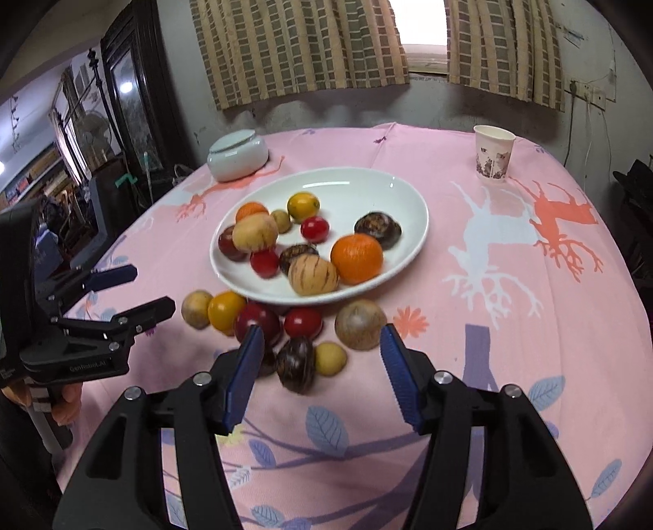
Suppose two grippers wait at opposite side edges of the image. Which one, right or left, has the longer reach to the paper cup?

left

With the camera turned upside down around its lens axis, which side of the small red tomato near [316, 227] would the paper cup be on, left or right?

left

